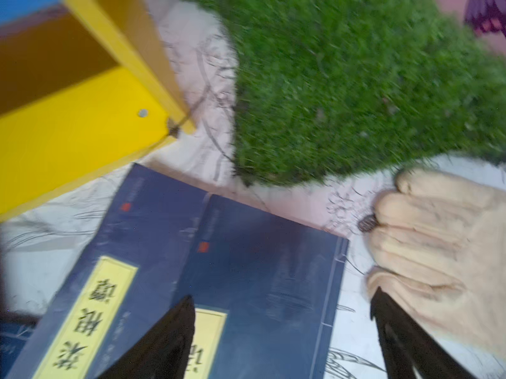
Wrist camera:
**left or right of the jaws: the yellow title label at 74,348
Reply in plain English.**
Pretty sure it's left.

**how far r the fingers from the beige cloth glove at 485,255
Reply in plain English.**
The gap is 0.20 meters.

**Looking at this wrist-camera photo, should the end effector go up or down to be pointed right at the yellow title label at 74,348? Reply in plain English.**
In the picture, down.

**0.069 meters forward along the gripper axis — would that still leave it short of the yellow title label at 74,348?**
nope

